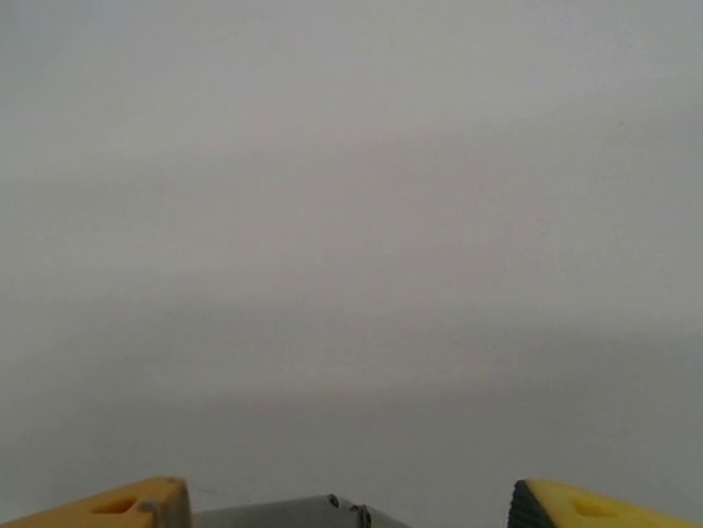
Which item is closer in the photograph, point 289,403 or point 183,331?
point 289,403

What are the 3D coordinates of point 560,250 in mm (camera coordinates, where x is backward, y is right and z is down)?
(-223, 80, -5)

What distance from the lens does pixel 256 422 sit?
235 millimetres

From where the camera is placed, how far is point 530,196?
241mm

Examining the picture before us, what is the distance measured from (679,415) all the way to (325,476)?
12.1cm

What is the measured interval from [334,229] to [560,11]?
0.154 metres

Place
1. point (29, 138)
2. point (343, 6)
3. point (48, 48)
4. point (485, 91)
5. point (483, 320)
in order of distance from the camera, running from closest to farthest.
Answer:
point (483, 320), point (485, 91), point (343, 6), point (29, 138), point (48, 48)

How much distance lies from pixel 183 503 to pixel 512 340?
150 mm

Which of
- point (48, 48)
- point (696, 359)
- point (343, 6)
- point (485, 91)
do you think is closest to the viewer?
point (696, 359)

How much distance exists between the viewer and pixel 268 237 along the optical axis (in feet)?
0.942

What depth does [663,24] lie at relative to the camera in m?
0.261

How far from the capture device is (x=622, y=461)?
0.178 m

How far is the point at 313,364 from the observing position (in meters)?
0.239

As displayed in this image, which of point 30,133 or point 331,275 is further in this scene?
point 30,133

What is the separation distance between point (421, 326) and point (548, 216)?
67 millimetres

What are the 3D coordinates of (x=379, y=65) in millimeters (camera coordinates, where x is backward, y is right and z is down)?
(-321, 15, -107)

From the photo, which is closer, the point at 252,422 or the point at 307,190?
the point at 252,422

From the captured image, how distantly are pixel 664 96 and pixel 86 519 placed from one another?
255 millimetres

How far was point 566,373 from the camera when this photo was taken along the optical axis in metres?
0.198

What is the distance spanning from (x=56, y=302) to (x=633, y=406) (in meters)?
0.294

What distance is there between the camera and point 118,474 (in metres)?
0.248

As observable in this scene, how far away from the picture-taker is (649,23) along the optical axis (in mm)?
264

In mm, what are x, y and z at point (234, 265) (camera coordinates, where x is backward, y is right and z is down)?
(-286, -57, 1)
